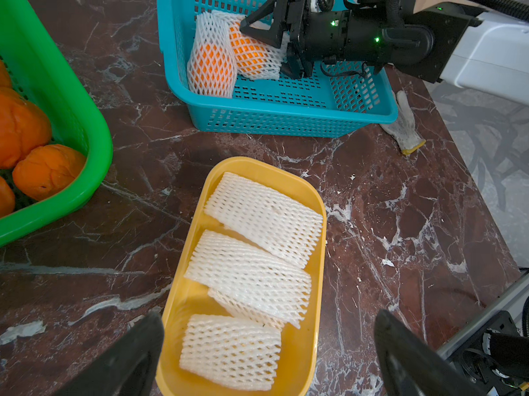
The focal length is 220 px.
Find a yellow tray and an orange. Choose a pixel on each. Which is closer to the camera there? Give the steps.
Yellow tray: at (265, 172), depth ≈ 29.4 cm
Orange: at (53, 164), depth ≈ 20.7 cm
Compare the depths: 20.7 < 29.4
Closer to the camera: orange
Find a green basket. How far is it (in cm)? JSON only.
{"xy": [2, 22], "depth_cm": 23.8}
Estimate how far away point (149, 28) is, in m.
0.367
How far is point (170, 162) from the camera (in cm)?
31.2
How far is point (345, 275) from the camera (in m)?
0.360
